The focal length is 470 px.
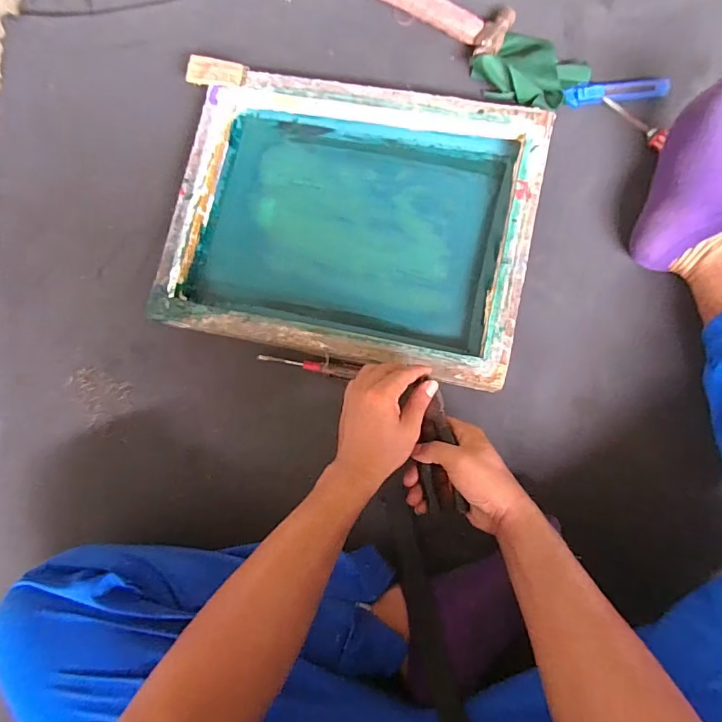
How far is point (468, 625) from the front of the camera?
0.507 metres

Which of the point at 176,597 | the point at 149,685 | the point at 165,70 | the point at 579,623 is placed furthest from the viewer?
the point at 165,70

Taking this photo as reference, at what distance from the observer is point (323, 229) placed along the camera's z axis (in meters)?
0.636

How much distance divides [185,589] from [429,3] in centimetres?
77.2

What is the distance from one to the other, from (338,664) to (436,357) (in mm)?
350

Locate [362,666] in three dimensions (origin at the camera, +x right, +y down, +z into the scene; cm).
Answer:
(0.2, 31.8, 49.3)

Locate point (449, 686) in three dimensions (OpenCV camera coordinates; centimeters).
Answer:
(8.8, 32.3, 47.2)

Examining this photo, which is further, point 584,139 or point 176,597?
point 584,139

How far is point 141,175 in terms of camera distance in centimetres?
67.1

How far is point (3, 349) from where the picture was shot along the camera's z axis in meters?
0.620

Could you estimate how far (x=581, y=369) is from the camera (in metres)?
0.582

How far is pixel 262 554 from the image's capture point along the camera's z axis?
407mm

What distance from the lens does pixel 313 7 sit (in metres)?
0.677

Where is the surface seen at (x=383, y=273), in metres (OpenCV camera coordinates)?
(0.030, -0.114, 0.619)

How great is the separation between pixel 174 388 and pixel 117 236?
0.227 m

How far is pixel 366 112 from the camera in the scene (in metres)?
0.638

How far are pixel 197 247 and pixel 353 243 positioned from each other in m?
0.215

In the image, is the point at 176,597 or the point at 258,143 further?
the point at 258,143

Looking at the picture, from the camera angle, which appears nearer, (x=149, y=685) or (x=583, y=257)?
(x=149, y=685)

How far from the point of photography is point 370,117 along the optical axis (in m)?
0.641

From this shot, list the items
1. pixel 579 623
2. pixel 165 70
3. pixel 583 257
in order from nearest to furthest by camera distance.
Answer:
pixel 579 623 < pixel 583 257 < pixel 165 70

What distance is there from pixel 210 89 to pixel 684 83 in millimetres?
620

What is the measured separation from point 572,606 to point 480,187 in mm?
487
